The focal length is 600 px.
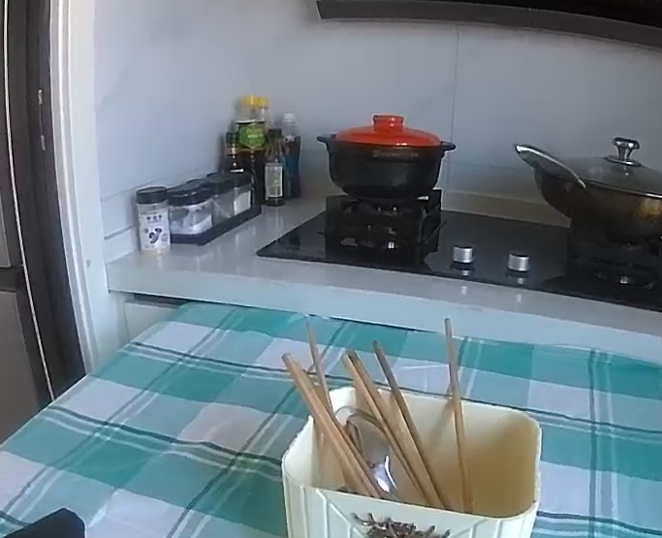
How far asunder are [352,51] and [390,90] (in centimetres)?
13.0

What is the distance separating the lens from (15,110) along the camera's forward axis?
0.872 metres

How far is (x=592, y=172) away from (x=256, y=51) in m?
0.869

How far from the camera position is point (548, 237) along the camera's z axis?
1133mm

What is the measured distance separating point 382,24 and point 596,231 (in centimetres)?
69.8

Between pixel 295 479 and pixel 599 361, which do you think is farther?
pixel 599 361

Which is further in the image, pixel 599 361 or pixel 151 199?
pixel 151 199

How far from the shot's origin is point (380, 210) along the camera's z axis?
1085 millimetres

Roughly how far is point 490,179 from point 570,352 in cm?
63.5

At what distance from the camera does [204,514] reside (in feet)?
1.591

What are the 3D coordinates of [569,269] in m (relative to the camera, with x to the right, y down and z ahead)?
(0.398, -0.010, 0.950)

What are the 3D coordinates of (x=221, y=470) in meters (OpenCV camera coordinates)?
(-0.109, 0.190, 0.546)

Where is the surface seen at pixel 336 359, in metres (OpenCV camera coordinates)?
(0.007, 0.116, 0.762)

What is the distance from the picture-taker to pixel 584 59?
45.48 inches

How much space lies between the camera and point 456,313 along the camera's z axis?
805mm

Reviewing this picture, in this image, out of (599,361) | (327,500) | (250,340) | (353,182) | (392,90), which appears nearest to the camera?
(327,500)

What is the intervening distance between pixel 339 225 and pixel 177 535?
0.707m

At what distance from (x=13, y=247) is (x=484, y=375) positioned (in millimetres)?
839

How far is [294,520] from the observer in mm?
361

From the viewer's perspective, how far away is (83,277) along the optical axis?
3.092 feet

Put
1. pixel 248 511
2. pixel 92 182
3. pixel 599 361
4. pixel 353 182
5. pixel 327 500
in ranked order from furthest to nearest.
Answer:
1. pixel 353 182
2. pixel 92 182
3. pixel 599 361
4. pixel 248 511
5. pixel 327 500

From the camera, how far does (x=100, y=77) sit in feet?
2.998

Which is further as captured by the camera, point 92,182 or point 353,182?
point 353,182
